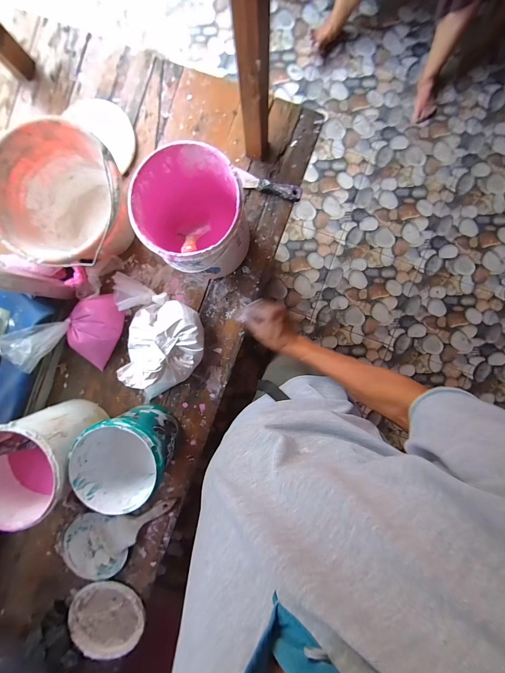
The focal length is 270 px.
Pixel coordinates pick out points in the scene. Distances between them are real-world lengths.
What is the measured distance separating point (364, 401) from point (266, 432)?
0.18 metres

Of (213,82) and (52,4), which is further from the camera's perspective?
(52,4)

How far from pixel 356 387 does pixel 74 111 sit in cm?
84.7

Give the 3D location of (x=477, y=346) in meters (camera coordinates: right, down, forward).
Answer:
(1.103, 0.050, 1.316)

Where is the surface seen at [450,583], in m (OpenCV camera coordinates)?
(0.103, 0.129, 0.140)

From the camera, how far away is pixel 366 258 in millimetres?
1330

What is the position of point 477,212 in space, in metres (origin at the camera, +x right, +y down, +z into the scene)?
(1.081, -0.597, 1.292)

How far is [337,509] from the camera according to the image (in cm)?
22.1

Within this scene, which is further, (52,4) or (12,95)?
(52,4)

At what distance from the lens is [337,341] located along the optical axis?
1355mm

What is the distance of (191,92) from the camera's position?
2.002 ft

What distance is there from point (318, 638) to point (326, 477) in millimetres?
104

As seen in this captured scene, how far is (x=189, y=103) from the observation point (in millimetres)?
611

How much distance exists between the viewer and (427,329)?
1.33 metres

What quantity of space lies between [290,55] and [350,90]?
0.35m

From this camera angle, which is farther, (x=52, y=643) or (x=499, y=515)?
(x=52, y=643)

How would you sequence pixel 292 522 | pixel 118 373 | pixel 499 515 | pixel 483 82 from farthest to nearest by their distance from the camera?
1. pixel 483 82
2. pixel 118 373
3. pixel 292 522
4. pixel 499 515

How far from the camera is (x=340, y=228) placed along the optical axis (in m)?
1.33

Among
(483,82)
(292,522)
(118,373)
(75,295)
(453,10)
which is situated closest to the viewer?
(292,522)

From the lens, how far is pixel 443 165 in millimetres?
1292

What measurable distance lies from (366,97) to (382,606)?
5.999ft

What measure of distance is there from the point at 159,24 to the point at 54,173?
1.54 metres

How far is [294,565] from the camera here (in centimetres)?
19.3
